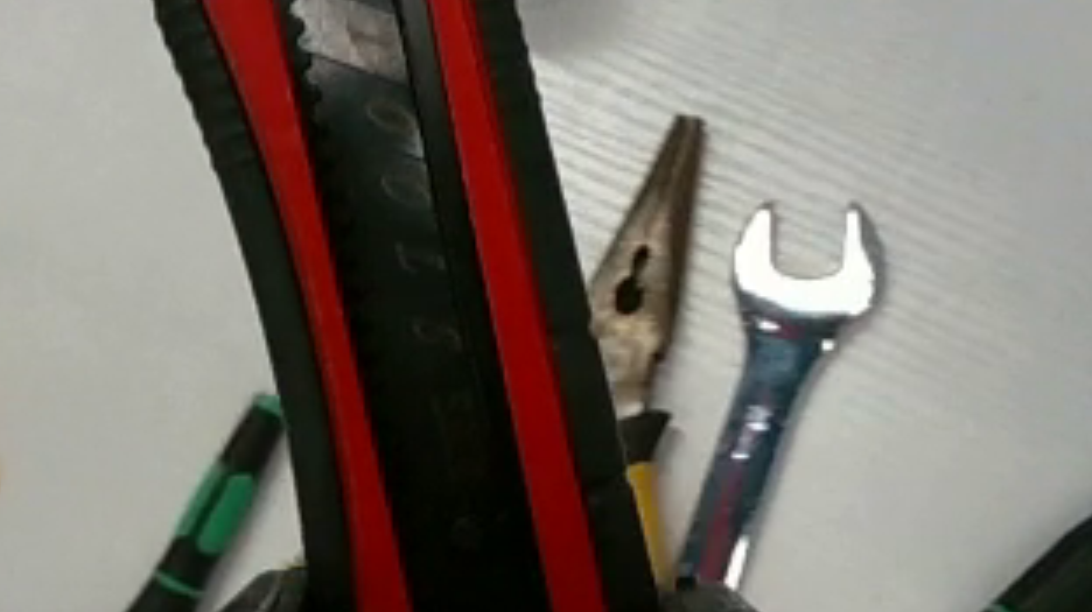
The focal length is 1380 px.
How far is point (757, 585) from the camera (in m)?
0.300
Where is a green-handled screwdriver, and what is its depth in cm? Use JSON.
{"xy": [1090, 564], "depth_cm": 27.2}
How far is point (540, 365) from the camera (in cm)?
12.9
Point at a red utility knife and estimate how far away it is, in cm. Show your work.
Pixel: (337, 12)
Edge pixels: (270, 345), (584, 289)
Span in the image = √((584 - 270)² + (345 - 289)²) = 319 px
Physical span ≈ 3.0 cm
Distance = focal length · physical span / span in the image = 1380 · 3.0 / 319 = 13.0 cm
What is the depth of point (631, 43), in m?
0.325
